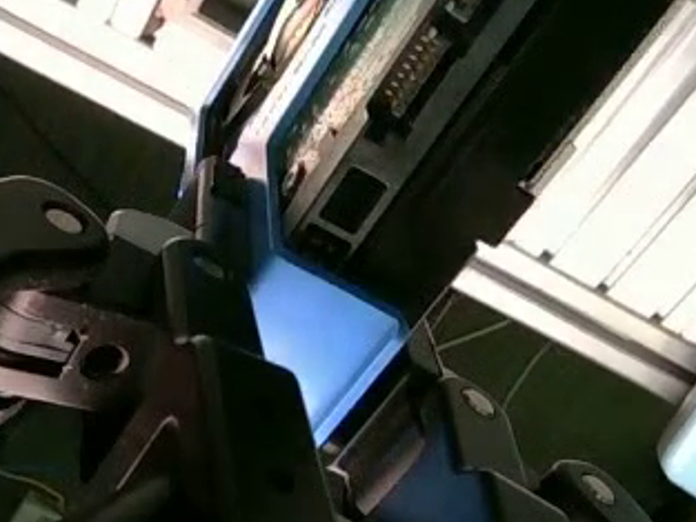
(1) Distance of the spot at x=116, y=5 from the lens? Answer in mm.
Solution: 407 millimeters or so.
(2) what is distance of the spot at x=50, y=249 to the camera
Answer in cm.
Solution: Somewhere near 9.9 centimeters.
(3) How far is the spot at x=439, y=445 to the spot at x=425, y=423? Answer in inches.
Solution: 0.3 inches
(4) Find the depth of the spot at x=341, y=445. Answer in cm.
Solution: Somewhere near 13.7 centimeters.
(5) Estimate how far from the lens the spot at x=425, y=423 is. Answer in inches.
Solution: Depth: 5.0 inches.
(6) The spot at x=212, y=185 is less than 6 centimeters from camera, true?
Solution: No.
